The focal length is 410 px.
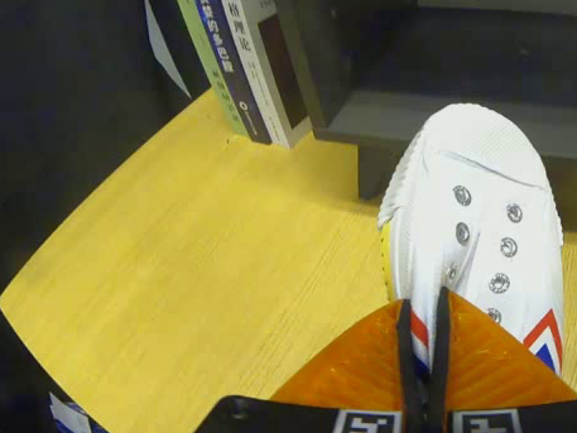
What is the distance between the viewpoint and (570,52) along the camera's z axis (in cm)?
30.1

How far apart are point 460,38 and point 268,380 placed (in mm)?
425

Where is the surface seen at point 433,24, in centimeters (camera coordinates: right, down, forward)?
(15.7, -25.3, 40.5)

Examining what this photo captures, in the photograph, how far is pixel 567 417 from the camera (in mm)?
60

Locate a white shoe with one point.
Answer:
(474, 222)

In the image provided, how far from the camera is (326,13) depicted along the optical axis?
283mm

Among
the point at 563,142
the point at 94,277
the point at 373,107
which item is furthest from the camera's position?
the point at 94,277

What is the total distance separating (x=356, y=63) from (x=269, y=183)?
0.180 metres

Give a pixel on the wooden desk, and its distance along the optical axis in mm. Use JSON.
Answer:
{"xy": [206, 285], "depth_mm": 402}

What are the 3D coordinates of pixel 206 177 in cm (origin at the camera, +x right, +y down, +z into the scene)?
(-10.2, -5.0, 50.4)

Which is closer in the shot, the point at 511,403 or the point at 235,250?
the point at 511,403

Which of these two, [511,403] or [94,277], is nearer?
[511,403]

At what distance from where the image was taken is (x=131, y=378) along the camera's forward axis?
1.197ft

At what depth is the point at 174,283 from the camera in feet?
1.376

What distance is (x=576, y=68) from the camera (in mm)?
283

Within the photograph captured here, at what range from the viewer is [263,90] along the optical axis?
1.436 feet

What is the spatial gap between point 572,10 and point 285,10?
1.208 feet

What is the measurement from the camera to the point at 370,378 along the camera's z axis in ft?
0.329

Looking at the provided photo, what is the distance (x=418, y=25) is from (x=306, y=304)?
36.7 centimetres
